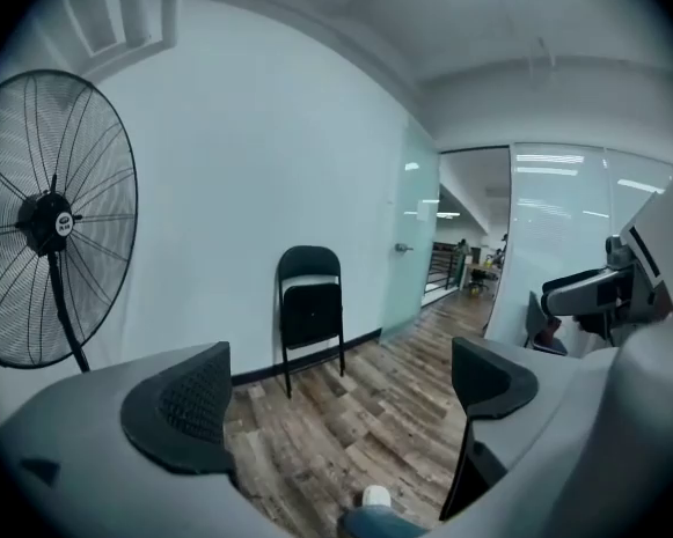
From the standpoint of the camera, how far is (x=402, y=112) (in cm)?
135.8

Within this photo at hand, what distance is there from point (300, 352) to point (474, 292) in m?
4.726

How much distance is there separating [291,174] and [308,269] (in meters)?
0.592

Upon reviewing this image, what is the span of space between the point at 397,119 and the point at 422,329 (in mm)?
2472

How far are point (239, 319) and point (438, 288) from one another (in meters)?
3.858

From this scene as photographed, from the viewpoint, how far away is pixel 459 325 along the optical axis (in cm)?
220.6

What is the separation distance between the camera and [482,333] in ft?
6.371

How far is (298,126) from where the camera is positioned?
34.40 inches

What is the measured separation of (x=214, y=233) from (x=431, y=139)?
2.460 metres

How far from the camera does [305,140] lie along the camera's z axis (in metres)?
0.925

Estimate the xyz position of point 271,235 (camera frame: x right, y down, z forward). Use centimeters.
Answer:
(-37.4, -19.0, 96.6)

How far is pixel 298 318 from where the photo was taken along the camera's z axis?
3.566ft

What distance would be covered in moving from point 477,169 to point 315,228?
3976 millimetres

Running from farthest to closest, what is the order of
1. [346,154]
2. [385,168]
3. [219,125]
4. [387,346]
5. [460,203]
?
1. [460,203]
2. [387,346]
3. [385,168]
4. [346,154]
5. [219,125]

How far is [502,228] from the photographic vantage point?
3.521 metres

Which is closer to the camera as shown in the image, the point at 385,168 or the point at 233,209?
the point at 233,209

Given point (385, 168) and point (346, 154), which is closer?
point (346, 154)

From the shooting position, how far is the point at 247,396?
949mm

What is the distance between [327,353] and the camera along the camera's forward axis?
1.453 metres

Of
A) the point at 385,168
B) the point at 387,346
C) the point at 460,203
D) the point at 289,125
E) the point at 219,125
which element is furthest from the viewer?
the point at 460,203

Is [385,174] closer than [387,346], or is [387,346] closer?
[385,174]

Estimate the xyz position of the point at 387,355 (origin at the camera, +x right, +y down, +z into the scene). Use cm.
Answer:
(48.2, 84.3, 156.5)

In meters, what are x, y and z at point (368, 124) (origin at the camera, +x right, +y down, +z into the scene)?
(0.258, -1.194, 1.165)
